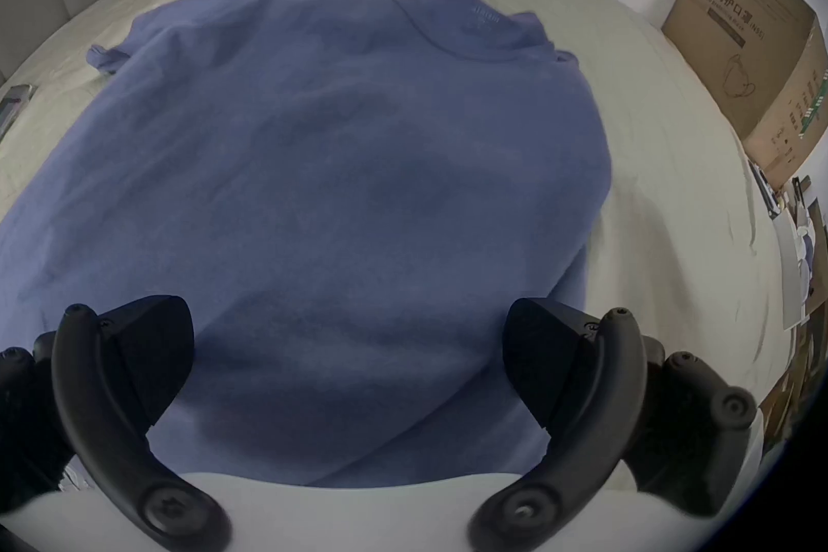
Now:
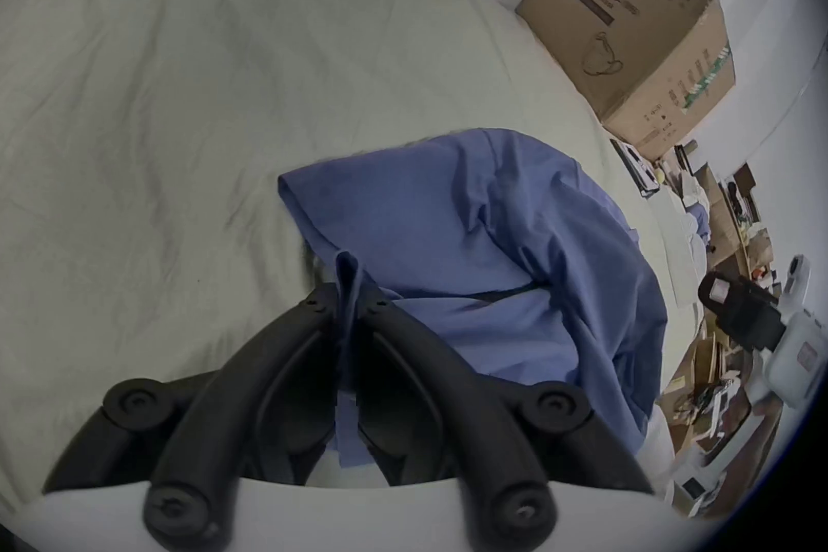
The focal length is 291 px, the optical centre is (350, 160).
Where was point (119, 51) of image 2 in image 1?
hidden
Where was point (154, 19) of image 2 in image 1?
hidden
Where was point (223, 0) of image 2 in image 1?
[492, 2]
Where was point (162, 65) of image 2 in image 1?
hidden
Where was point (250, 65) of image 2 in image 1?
hidden
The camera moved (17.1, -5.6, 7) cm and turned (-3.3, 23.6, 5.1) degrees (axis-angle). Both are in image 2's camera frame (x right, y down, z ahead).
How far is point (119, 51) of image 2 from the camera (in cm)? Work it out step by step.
In image 1: hidden, so can't triangulate
Estimated depth ≈ 19.2 cm
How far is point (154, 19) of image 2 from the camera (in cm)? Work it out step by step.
In image 1: hidden, so can't triangulate
Estimated depth ≈ 22.8 cm
